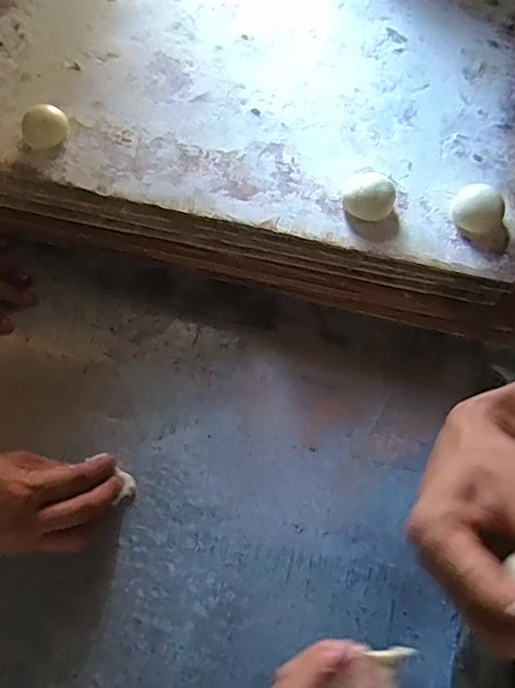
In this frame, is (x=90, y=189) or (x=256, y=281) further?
(x=256, y=281)

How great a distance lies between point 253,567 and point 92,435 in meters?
0.18

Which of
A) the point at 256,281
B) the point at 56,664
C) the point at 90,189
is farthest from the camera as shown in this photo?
the point at 256,281

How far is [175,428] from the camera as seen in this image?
1.662 ft

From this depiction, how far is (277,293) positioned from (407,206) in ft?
0.49

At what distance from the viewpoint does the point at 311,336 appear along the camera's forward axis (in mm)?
555

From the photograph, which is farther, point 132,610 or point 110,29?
point 110,29

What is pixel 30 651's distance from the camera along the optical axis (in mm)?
434

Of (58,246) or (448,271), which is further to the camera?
(58,246)

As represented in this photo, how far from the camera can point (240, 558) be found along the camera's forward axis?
1.528 feet

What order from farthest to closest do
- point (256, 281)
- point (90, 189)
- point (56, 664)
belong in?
point (256, 281), point (90, 189), point (56, 664)

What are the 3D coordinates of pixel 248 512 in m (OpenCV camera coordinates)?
(-0.010, 0.146, 0.481)

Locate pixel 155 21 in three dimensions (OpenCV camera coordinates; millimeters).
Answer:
(-116, -364, 589)

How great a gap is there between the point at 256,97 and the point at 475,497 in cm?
43.5

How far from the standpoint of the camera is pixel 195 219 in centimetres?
49.9

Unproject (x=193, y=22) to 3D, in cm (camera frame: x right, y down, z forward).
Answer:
(-7.3, -36.2, 59.0)

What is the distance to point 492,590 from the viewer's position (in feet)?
0.86

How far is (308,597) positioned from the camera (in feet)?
1.51

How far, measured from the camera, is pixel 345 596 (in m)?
0.46

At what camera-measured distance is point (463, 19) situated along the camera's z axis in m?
0.61

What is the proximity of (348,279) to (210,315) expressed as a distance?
0.469 feet

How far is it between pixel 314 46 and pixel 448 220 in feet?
0.84

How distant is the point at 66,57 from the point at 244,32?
196mm
